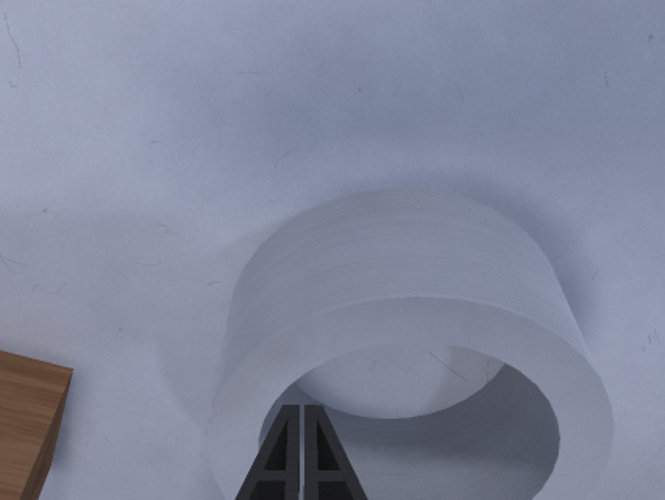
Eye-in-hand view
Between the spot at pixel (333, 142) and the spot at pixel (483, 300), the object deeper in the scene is the spot at pixel (333, 142).
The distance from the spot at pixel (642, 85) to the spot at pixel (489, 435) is eleven centimetres.
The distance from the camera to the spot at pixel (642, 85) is eighteen centimetres.
